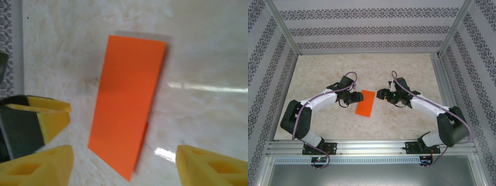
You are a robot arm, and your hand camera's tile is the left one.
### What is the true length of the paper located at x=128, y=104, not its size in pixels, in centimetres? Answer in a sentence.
At full length, the paper located at x=128, y=104 measures close to 20.5 centimetres.

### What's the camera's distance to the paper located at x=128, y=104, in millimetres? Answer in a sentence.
The distance from the camera to the paper located at x=128, y=104 is 212 millimetres.

